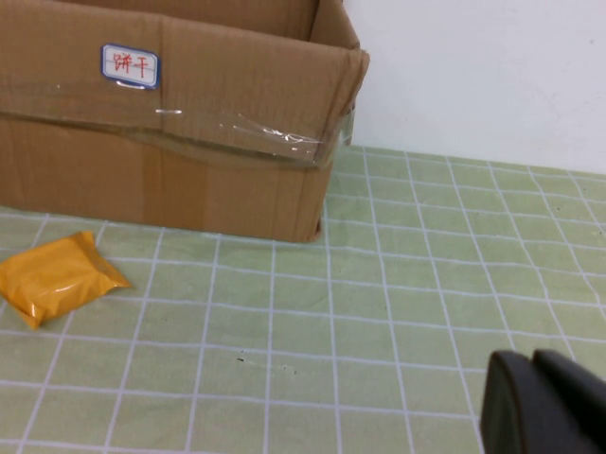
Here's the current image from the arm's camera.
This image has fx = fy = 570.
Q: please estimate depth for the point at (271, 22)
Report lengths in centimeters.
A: 57 centimeters.
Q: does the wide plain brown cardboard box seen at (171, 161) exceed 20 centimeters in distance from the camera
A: Yep.
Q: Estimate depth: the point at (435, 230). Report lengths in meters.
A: 0.57 meters.
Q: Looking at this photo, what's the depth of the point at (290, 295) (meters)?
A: 0.48 meters.
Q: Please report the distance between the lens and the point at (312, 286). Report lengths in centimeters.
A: 49 centimeters.
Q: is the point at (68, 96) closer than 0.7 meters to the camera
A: Yep.
